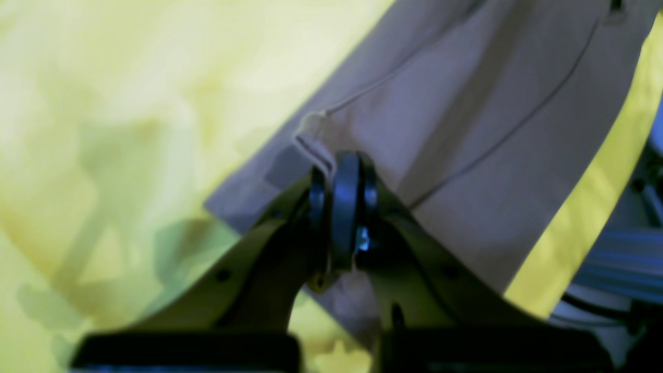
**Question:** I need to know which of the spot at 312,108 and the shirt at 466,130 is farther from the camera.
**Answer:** The shirt at 466,130

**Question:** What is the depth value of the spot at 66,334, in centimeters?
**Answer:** 12.0 centimeters

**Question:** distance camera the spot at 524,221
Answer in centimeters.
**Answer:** 20.1 centimeters

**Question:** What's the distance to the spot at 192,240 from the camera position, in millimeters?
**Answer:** 142 millimeters

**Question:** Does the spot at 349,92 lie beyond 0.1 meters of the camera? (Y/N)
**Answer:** Y

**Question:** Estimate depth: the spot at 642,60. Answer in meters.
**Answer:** 0.288 meters

